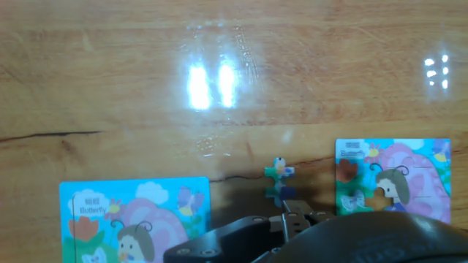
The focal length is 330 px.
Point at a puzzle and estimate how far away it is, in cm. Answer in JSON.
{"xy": [398, 165], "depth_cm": 34.4}
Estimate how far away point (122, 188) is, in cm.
33.4
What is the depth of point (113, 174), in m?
0.336
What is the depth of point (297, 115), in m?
0.343
